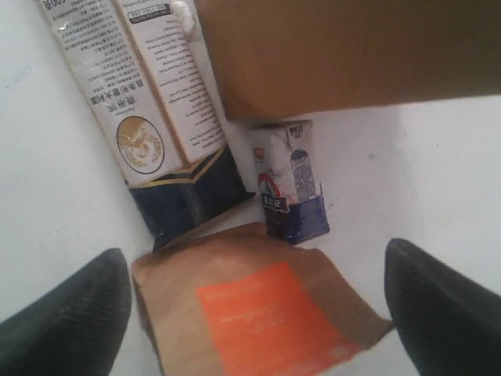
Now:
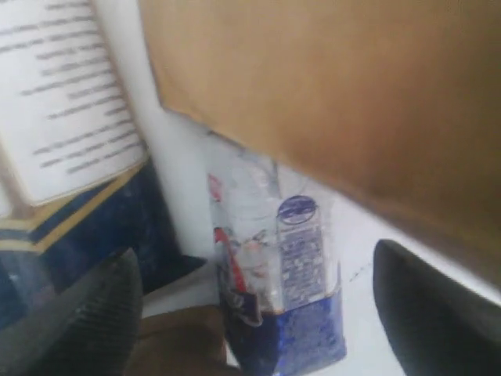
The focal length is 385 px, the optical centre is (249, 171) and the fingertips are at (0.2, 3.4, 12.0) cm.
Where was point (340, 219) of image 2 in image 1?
[319, 163]
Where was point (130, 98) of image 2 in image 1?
[217, 116]
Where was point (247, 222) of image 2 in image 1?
[278, 163]
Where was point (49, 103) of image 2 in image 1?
[195, 118]
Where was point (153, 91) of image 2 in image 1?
[223, 113]
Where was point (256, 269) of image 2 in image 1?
[284, 184]
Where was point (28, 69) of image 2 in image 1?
[187, 105]
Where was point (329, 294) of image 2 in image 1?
[317, 196]
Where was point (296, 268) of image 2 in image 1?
[301, 182]
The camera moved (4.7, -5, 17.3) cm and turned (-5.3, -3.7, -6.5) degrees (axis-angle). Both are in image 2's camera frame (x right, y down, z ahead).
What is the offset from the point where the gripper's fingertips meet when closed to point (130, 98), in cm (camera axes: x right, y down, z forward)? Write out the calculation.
Match in image 1: (217, 116)
Lens distortion: small
Corrected for the turn = (217, 116) rotated by (5.3, 3.7, 6.5) degrees = (250, 77)
Parallax in x = 250 - 130 = 120 px
Pixels from centre = 250 - 249 = 1 px
Depth = (focal length * move right - pixels from centre * move ahead) / parallax = (385 * 4.7 - 1 * 17.3) / 120 = (1809.5 - 17.3) / 120 = 1792.2 / 120 = 14.9 cm
Right of the camera = (x - centre x) * depth / focal length = (130 - 249) * 14.9 / 385 = -4.6 cm
Down from the camera = (y - centre y) * depth / focal length = (98 - 171) * 14.9 / 385 = -2.8 cm
From the fingertips = (right, down, depth) - fingertips = (-4.6, -2.8, 14.9) - (0.2, 3.4, 12.0) = (-4.8, -6.2, 2.9) cm
Would closing now pinch that exact spot? no
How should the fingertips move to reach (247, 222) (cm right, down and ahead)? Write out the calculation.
Match in image 1: (278, 163)
Lens distortion: small
Corrected for the turn = (278, 163) rotated by (5.3, 3.7, 6.5) degrees = (306, 132)
Parallax in y = 132 - 222 = -90 px
Pixels from centre = 132 - 171 = -39 px
Depth = (focal length * move down - pixels from centre * move ahead) / parallax = (385 * (-5) - (-39) * 17.3) / (-90) = (-1925 - (-674.7)) / (-90) = -1250.3 / (-90) = 13.9 cm
Right of the camera = (x - centre x) * depth / focal length = (247 - 249) * 13.9 / 385 = -0.1 cm
Down from the camera = (y - centre y) * depth / focal length = (222 - 171) * 13.9 / 385 = 1.8 cm
From the fingertips = (right, down, depth) - fingertips = (-0.1, 1.8, 13.9) - (0.2, 3.4, 12.0) = (-0.3, -1.6, 1.9) cm
Would closing now pinch that exact spot? no
